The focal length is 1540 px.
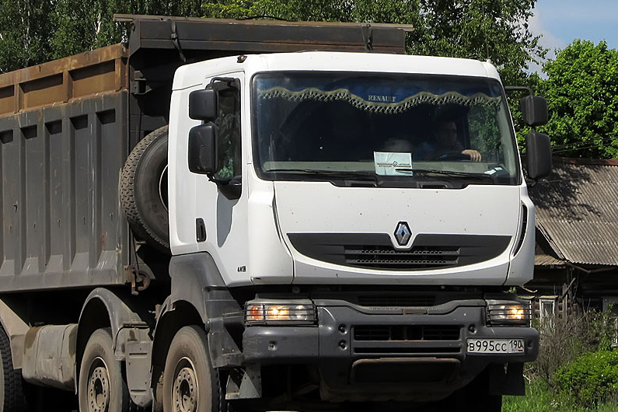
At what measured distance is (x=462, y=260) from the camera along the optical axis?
37.9 ft

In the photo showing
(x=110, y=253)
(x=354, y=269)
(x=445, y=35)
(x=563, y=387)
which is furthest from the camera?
(x=445, y=35)

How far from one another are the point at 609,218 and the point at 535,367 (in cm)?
1709

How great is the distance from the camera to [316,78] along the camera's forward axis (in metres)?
11.7

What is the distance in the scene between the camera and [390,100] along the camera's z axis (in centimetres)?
1175

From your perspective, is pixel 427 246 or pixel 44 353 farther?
pixel 44 353

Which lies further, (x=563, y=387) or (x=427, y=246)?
(x=563, y=387)

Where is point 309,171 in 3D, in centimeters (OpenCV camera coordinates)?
(1, -25, 1128)

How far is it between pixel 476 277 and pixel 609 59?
193 feet

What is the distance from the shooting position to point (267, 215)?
11.1m

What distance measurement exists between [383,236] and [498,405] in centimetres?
213

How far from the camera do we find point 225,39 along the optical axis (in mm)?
13258

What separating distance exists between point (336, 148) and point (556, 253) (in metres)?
32.4

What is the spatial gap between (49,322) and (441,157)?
5.09 metres

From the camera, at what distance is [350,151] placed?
1145 cm

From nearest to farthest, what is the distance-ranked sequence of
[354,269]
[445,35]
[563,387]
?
[354,269], [563,387], [445,35]

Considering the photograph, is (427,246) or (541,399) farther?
(541,399)

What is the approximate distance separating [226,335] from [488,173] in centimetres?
234

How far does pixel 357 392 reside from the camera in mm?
11571

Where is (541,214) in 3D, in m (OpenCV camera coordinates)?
(6.80, 0.24, 45.20)

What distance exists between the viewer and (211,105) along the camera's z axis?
11432 mm

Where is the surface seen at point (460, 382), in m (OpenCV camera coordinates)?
(1.16, 1.35, 11.82)

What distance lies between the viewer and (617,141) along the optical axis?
67.3 m
